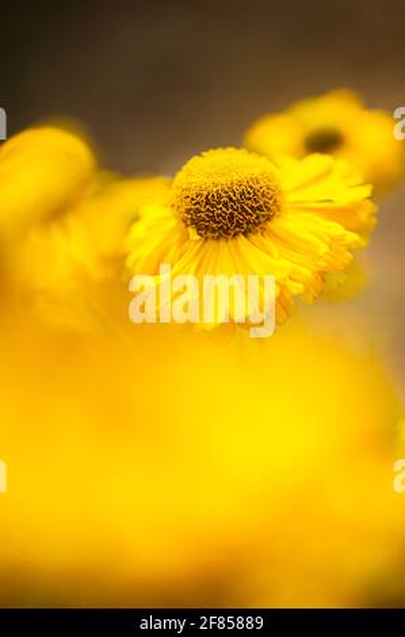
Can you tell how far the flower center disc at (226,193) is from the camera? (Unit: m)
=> 0.204 meters
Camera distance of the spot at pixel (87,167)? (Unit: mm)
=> 212 millimeters
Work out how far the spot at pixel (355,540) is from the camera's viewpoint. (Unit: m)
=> 0.207 meters
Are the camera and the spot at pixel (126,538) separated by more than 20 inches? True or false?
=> False
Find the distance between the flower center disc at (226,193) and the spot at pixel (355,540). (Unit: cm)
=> 6.7 centimeters
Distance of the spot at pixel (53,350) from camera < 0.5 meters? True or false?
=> True
